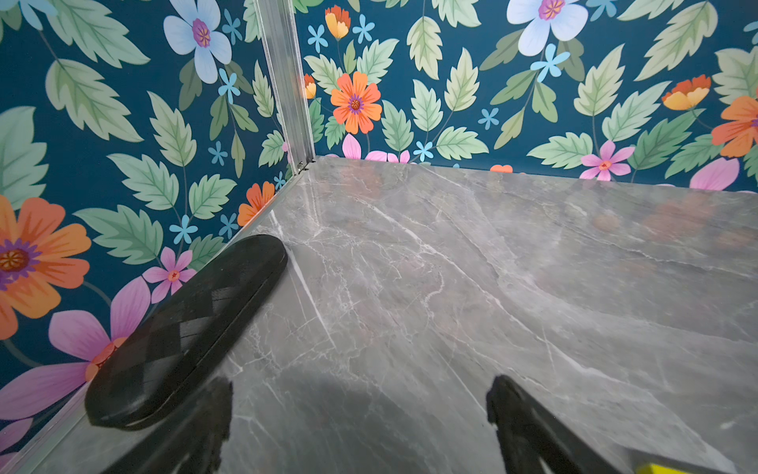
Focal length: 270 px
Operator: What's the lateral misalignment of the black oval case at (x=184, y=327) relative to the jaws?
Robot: left: 12.4 cm
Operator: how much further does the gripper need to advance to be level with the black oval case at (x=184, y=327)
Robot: approx. 7.3 cm
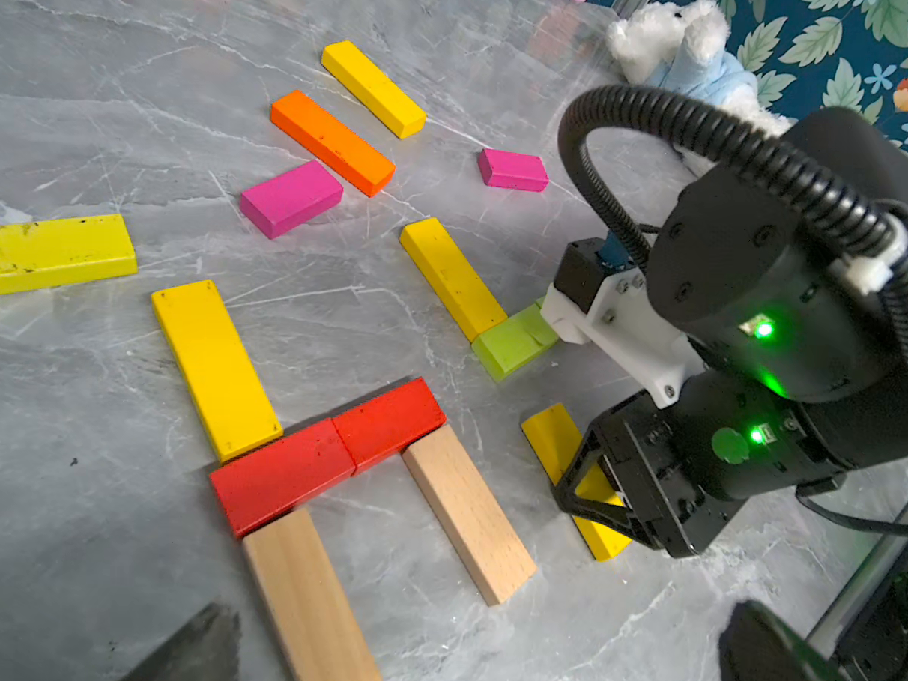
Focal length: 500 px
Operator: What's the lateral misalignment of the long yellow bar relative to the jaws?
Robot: left: 13.9 cm
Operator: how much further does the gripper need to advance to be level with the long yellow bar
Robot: approx. 15.6 cm
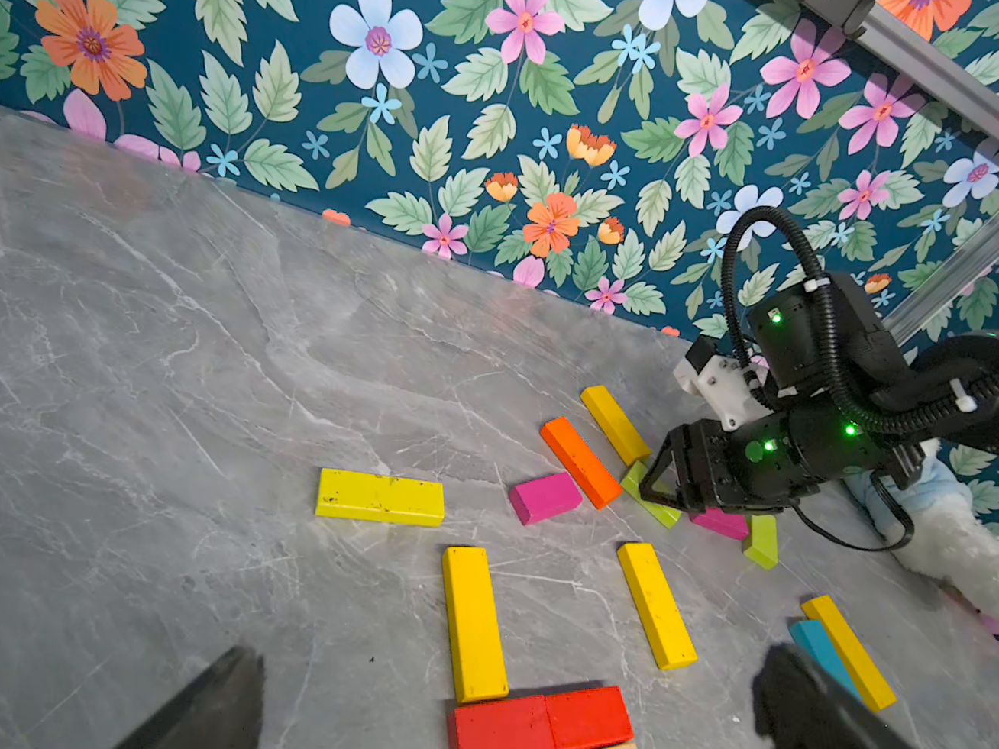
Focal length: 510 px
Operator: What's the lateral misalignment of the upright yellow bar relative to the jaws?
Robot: left: 2.9 cm
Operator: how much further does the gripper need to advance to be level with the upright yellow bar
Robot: approx. 16.7 cm
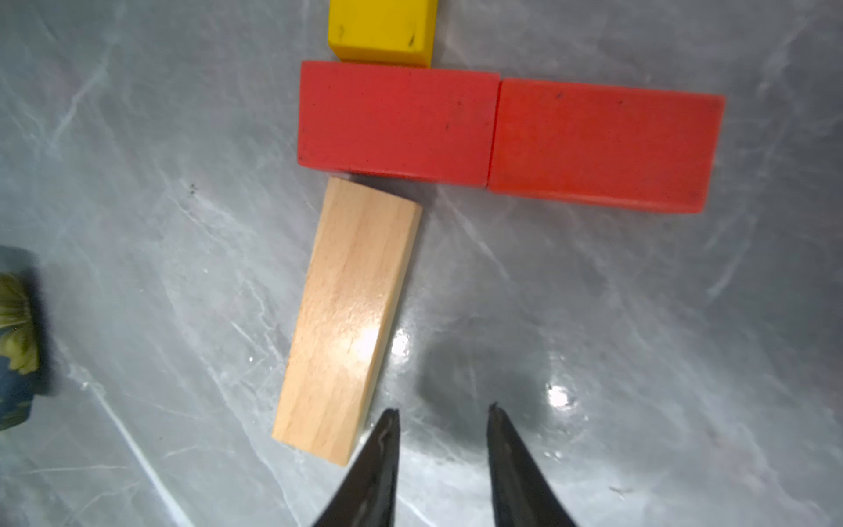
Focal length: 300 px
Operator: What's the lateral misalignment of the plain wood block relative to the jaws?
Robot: left: 2.6 cm
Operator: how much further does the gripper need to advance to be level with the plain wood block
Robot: approx. 1.6 cm
